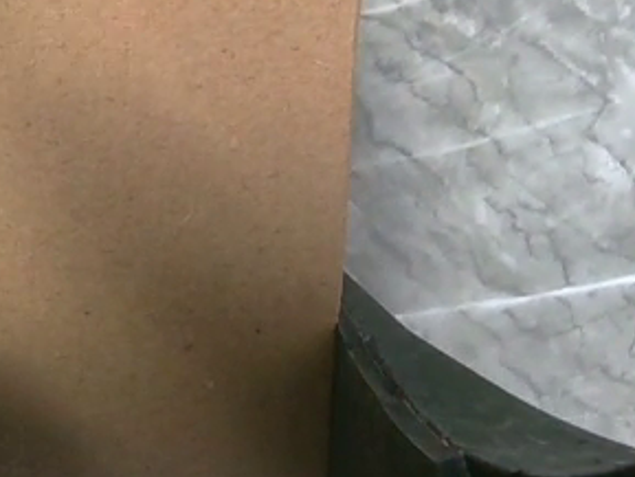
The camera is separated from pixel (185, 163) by 9.7 centimetres.
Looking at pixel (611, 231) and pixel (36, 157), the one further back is pixel (611, 231).
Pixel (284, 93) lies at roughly 9.7 centimetres from the camera.
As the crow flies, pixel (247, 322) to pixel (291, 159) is 2.1 centimetres.
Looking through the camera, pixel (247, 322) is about 10.6 centimetres away.
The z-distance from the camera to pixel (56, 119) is 9.0 centimetres.
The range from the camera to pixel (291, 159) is 10.0 centimetres.
